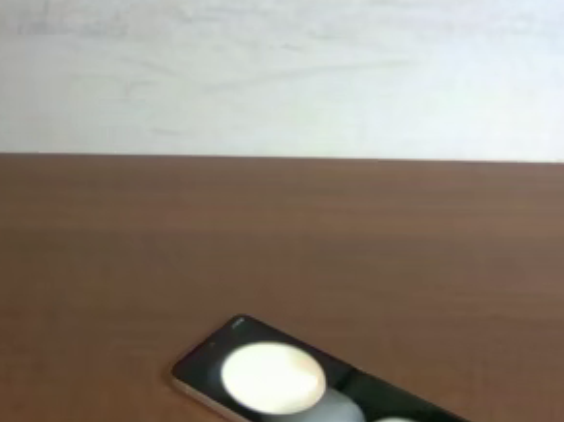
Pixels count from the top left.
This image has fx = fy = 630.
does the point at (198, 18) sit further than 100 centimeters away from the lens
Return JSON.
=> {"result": false}
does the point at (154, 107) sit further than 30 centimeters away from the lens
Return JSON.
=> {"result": true}
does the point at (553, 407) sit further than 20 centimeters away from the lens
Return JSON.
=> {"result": true}
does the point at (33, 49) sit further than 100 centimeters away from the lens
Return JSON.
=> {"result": false}
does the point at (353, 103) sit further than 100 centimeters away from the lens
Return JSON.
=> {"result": false}
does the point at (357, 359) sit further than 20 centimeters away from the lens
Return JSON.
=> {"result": true}
